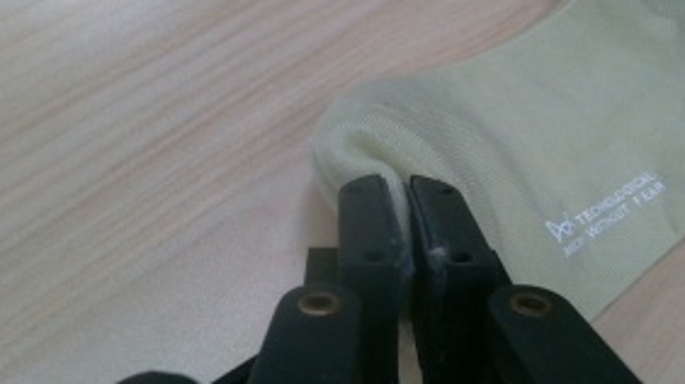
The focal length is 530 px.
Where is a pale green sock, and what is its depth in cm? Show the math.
Pixel: (615, 125)
Edge pixels: (521, 37), (642, 269)
Size in pixels = √((642 − 521)² + (269 − 37)²) = 262 px
Physical size ≈ 8.3 cm
Distance from the camera = focal length × physical size / size in pixels = 530 × 8.3 / 262 = 16.8 cm
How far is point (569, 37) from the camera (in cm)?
17.8
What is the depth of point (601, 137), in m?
0.162
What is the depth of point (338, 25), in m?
0.172
